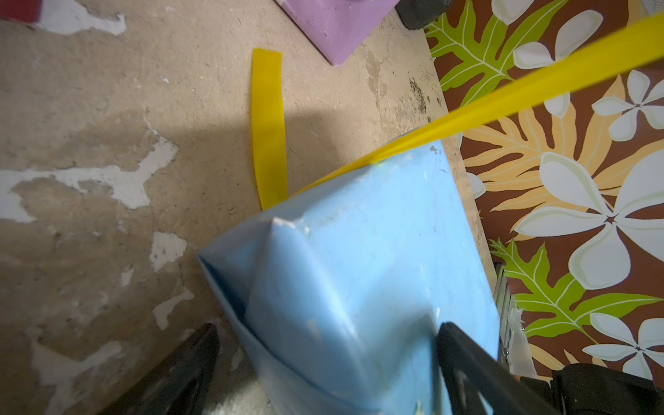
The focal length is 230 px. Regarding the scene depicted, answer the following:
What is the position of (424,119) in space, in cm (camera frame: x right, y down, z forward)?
(15.2, -13.0, 37.6)

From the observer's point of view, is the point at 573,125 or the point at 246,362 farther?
the point at 573,125

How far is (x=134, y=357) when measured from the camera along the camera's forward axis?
8.7 centimetres

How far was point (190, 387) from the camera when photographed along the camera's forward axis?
0.267 ft

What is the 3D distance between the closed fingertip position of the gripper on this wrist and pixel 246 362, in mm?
51

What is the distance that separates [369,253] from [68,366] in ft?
0.34

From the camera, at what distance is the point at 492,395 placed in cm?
6.5

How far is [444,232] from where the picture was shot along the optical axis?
12.7 cm

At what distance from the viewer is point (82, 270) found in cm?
8.3

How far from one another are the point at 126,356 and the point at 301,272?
0.264ft

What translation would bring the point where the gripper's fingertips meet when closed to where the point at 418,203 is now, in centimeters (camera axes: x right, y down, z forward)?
(4.2, -5.1, 1.5)

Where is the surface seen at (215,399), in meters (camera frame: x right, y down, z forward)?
(-0.051, 0.080, 0.102)

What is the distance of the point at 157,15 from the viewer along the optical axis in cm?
11.8

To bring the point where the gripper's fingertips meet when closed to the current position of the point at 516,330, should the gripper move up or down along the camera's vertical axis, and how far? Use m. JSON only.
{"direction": "down", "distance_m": 0.201}

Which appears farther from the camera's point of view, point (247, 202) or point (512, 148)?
point (512, 148)

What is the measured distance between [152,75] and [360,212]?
0.384ft

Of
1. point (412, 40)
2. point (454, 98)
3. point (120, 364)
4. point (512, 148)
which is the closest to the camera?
point (120, 364)

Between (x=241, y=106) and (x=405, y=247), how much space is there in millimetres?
121

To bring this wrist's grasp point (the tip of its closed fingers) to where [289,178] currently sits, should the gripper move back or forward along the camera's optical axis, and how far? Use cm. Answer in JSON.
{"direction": "forward", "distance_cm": 6.1}

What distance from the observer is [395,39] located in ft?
1.15

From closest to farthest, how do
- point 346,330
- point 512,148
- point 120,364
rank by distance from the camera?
point 346,330 → point 120,364 → point 512,148

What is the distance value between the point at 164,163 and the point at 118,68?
0.139 feet

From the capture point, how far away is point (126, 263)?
9.1cm

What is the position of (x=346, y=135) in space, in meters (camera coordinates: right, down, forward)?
(0.014, -0.059, 0.212)

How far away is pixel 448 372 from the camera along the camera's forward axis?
88 millimetres

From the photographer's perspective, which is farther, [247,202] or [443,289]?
[247,202]

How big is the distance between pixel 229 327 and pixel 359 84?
23.5 centimetres
